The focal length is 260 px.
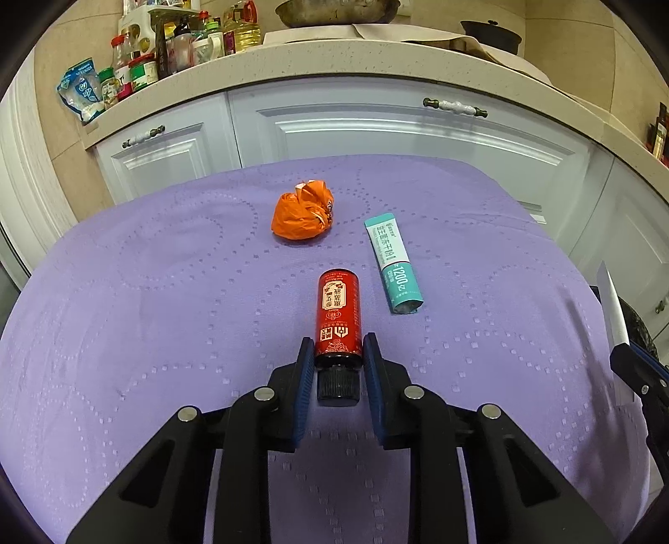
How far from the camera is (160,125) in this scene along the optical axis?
1.113 feet

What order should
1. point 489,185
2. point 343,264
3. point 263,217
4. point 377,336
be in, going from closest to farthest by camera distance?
1. point 377,336
2. point 343,264
3. point 263,217
4. point 489,185

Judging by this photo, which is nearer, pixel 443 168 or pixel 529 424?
pixel 529 424

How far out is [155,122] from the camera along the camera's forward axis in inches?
13.06

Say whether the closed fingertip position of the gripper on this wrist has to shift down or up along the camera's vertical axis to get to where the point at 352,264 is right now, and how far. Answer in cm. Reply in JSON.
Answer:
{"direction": "up", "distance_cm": 4.6}

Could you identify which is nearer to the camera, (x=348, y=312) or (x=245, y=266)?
(x=348, y=312)

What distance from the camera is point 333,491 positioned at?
0.277ft

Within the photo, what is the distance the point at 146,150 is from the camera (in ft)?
1.233

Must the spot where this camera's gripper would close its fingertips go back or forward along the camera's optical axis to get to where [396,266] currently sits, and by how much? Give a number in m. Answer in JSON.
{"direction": "forward", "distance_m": 0.026}

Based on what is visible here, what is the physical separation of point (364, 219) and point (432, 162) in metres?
0.176

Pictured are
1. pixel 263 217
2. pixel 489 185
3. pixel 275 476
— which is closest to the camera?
pixel 275 476

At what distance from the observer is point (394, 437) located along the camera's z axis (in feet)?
0.204

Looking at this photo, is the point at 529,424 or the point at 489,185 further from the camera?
the point at 489,185

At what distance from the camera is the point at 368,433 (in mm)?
103

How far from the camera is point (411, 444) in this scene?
0.206 feet

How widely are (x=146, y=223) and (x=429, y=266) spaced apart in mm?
304

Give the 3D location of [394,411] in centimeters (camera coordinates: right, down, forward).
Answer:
(1.7, 4.0, 7.0)

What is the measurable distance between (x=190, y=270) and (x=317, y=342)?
0.128m

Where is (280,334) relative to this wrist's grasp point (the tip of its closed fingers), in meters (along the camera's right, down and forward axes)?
(-0.033, -0.005, 0.010)

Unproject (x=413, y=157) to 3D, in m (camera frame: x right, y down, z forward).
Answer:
(0.102, -0.170, 0.313)

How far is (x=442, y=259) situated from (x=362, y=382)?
10.8cm

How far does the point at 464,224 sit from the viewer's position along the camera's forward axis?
0.206m

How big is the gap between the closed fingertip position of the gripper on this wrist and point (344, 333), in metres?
0.018

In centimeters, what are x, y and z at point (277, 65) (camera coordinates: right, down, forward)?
(-9.4, -33.3, 28.5)

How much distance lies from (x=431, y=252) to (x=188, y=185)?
12.42 inches

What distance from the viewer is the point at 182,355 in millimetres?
129

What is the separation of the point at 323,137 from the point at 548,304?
414mm
